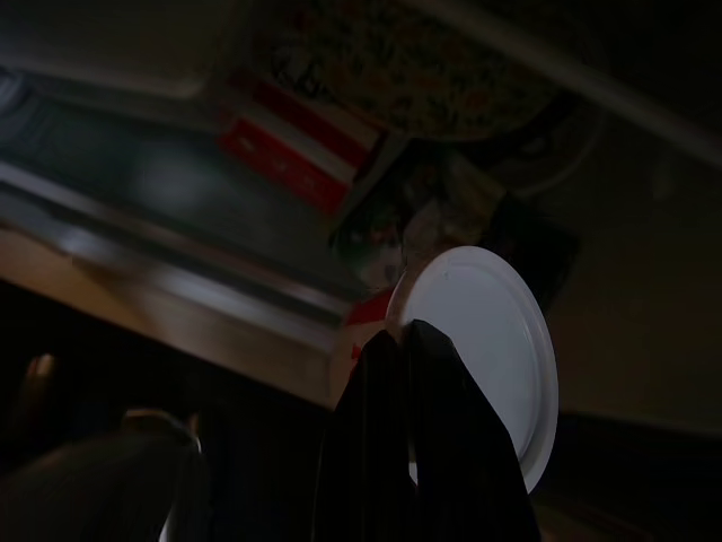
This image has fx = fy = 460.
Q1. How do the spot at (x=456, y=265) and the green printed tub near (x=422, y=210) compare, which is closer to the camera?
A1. spot at (x=456, y=265)

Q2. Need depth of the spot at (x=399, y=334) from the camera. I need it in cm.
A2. 10.5

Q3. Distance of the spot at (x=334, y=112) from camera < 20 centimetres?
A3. Nope

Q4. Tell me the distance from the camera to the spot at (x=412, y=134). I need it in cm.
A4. 31.4

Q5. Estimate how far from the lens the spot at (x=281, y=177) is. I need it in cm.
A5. 34.2

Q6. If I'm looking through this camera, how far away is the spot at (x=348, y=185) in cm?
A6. 32.8

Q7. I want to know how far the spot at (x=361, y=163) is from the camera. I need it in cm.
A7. 32.4

